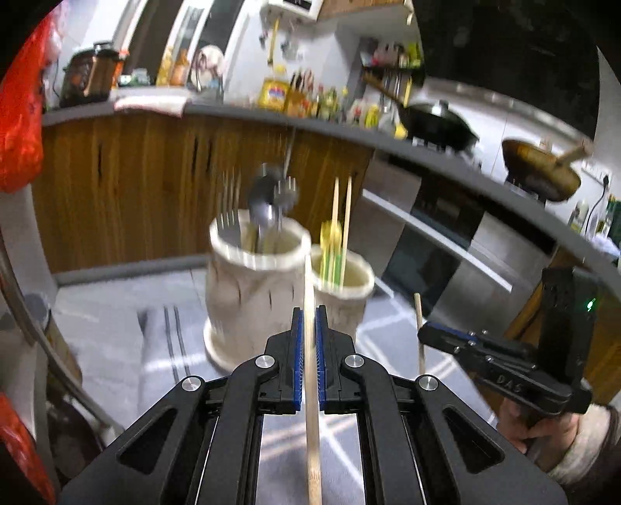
Q: Does the camera see the spot at pixel x=224, y=136 from a shorter distance than the spot at pixel x=276, y=276? Write 1 for yes and 0 for no.
A: 0
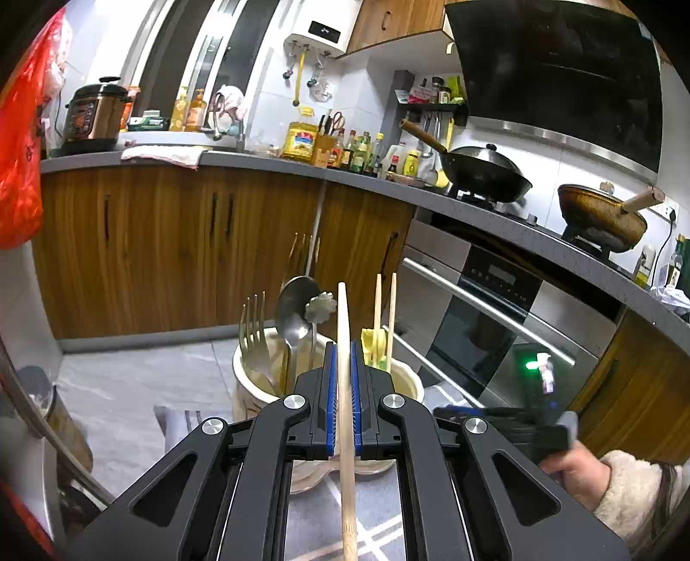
Q: Does the camera see the spot at pixel x=219, y=229 from a shorter distance than the spot at pixel x=446, y=354? Write 1 for yes and 0 for no.
A: 0
